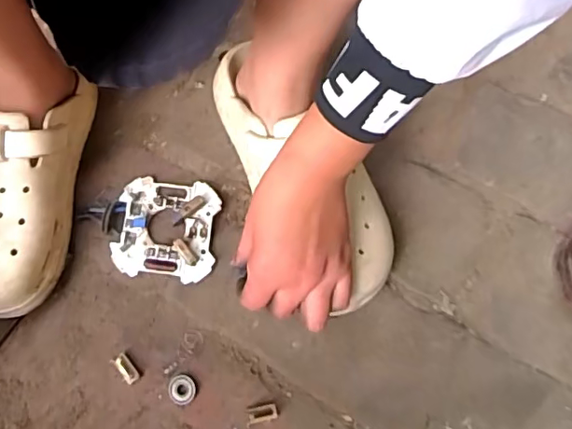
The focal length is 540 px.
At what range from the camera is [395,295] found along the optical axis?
1.641 feet

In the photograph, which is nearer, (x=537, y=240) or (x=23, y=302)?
(x=23, y=302)

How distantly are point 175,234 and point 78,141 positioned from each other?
5.04 inches

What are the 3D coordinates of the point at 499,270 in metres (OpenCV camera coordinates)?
(0.178, 0.045, 0.520)

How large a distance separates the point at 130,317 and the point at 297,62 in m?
0.257

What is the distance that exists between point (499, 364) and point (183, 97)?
359 mm

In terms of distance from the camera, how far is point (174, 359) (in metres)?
0.461

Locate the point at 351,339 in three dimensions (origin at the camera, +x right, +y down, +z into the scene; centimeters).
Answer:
(4.9, 10.1, 48.4)

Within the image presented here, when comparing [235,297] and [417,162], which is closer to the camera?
[235,297]

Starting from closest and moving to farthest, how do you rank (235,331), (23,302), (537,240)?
1. (23,302)
2. (235,331)
3. (537,240)

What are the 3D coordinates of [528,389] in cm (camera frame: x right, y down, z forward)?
(18.6, 13.5, 49.7)

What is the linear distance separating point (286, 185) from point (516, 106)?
30.3 cm

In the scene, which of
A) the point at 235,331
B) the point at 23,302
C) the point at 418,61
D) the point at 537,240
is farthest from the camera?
the point at 537,240

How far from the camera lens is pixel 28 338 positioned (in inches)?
17.61

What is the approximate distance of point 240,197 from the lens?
50.7cm

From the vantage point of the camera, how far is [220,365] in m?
0.467

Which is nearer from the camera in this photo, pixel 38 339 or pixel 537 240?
pixel 38 339

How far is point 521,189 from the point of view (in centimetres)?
54.2

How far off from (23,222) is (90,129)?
131 mm

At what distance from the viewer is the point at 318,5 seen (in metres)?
0.339

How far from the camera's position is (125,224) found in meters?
0.470

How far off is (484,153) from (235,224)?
0.804 feet

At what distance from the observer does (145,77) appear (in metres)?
0.310
